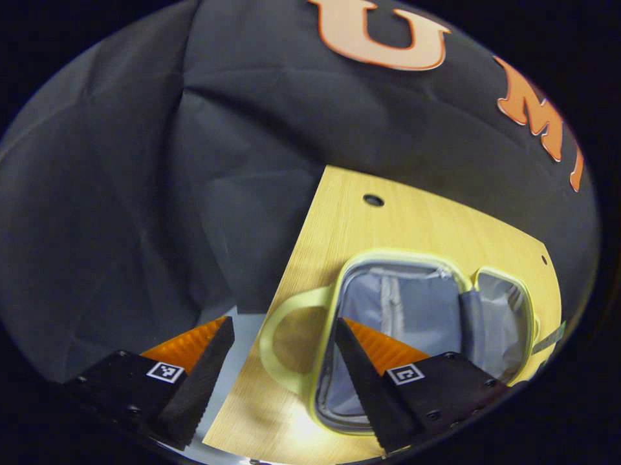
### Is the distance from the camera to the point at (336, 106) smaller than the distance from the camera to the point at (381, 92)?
no

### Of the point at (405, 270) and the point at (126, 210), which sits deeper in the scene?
the point at (126, 210)

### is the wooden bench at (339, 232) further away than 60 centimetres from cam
no

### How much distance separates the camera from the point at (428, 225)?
47.6 centimetres

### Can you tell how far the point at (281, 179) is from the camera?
60.3 centimetres

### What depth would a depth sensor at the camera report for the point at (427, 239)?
43.3 centimetres

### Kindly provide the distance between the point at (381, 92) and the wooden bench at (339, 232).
39.9 centimetres

